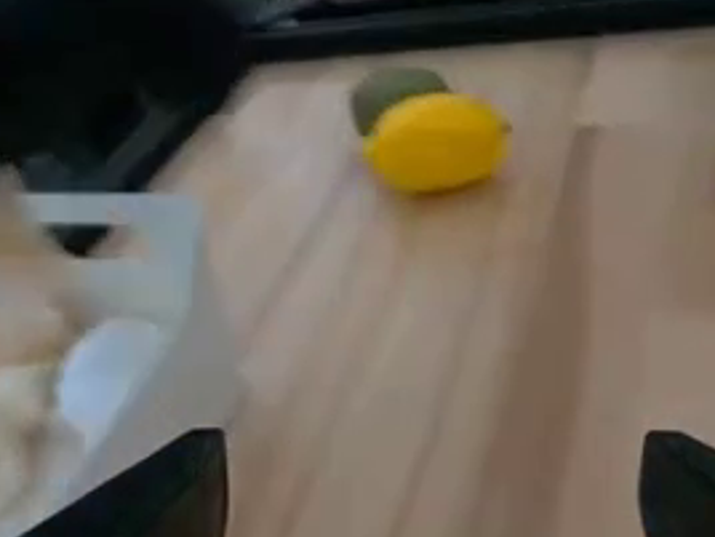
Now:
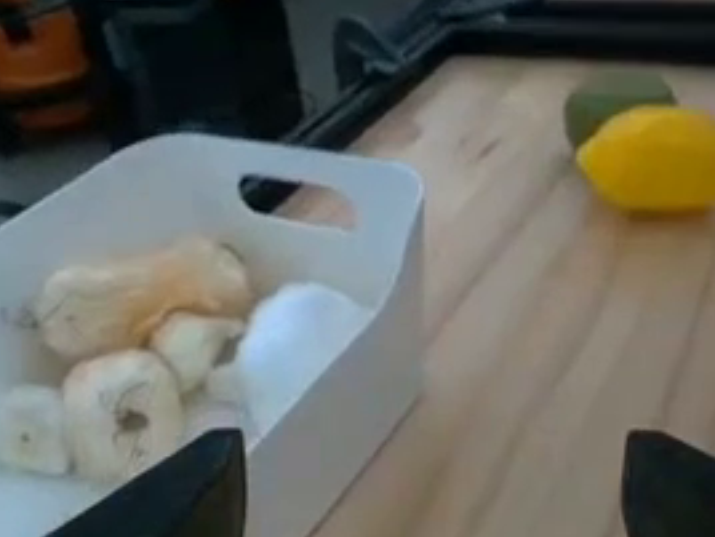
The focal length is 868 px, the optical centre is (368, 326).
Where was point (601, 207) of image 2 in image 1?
[390, 191]
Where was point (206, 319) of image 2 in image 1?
[29, 366]
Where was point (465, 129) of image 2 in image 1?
[272, 134]
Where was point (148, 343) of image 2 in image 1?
out of view
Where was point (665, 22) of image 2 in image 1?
[441, 7]
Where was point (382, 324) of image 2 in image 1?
[185, 340]
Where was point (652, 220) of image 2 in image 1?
[439, 197]
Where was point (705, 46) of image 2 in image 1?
[477, 26]
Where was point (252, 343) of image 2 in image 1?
[70, 381]
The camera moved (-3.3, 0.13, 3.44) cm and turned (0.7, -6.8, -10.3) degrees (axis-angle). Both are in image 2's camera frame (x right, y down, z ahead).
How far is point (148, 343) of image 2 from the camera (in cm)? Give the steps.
Match in image 1: out of view, so can't triangulate
Depth by eye ~ 31.9 cm
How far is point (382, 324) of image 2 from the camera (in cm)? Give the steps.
Match in image 1: (185, 340)
Lens distortion: small
With the camera's turn undone = (185, 340) rotated by (-0.7, 6.8, 10.3) degrees = (289, 327)
Disparity in x = 289 - 382 = -93 px
Pixels from centre = 289 - 368 = -79 px
Depth = (focal length * move right - pixels from centre * move ahead) / disparity = (868 * (-3.3) - (-79) * 3.44) / (-93) = (-2864.4 - (-271.76)) / (-93) = -2592.64 / (-93) = 27.9 cm
